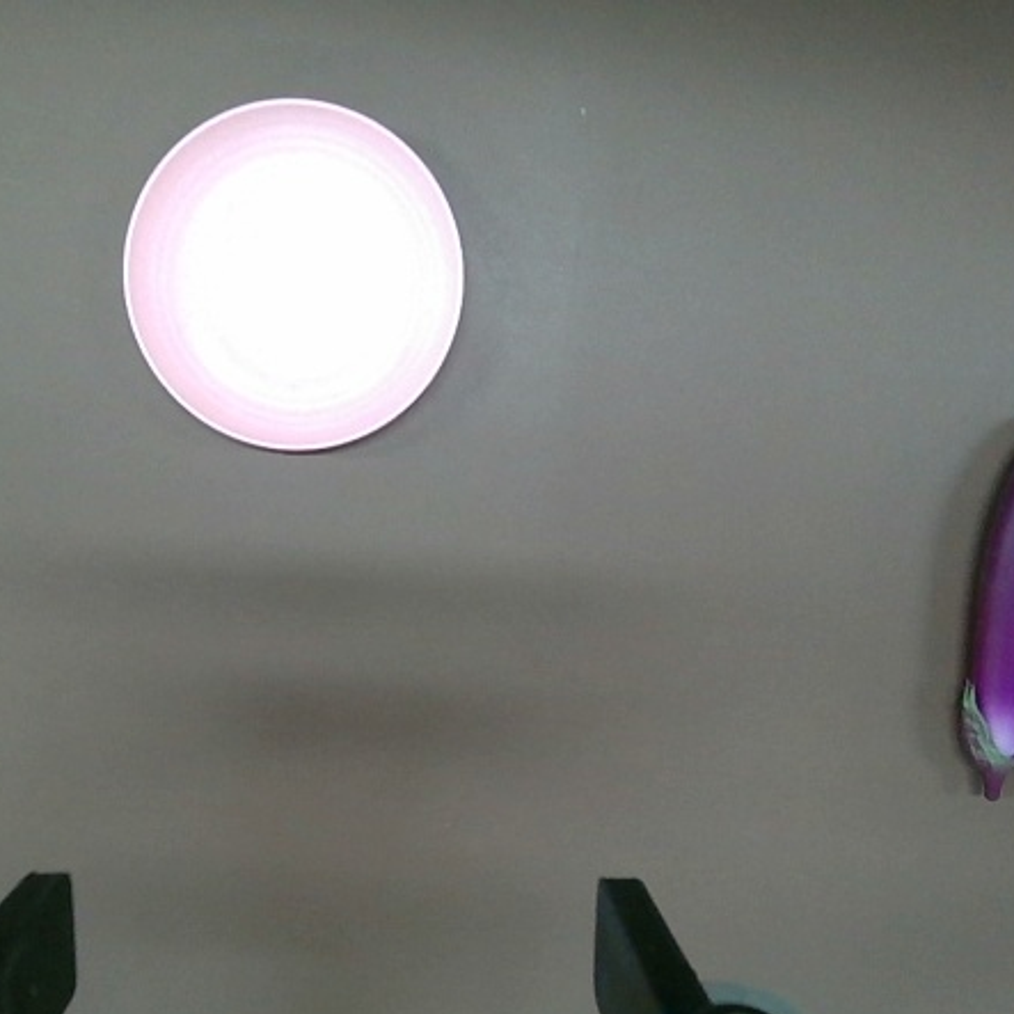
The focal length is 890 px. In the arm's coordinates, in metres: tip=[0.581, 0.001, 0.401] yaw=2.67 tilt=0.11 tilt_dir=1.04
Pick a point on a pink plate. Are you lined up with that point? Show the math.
Pink plate: pixel (291, 257)
Going straight down, the gripper lands at: (381, 531)
Gap right in the image ≈ -0.049 m
Gap up in the image ≈ 0.166 m
Image right, in the arm's axes = (cos(yaw), sin(yaw)) = (cos(2.67), sin(2.67)) = (-0.891, 0.454)
Image up, in the arm's axes = (-sin(yaw), cos(yaw)) = (-0.454, -0.891)
Move = gap right × image right + gap up × image up = -0.049 × (-0.891, 0.454) + 0.166 × (-0.454, -0.891) = (-0.032, -0.170) m
New position = tip + move = (0.581, 0.001) + (-0.032, -0.170) = (0.549, -0.169) m
Distance to move = √((-0.032)² + (-0.170)²) = 0.173 m
Lined up (within 0.02 m)? 0.173 ≥ 0.02, so no
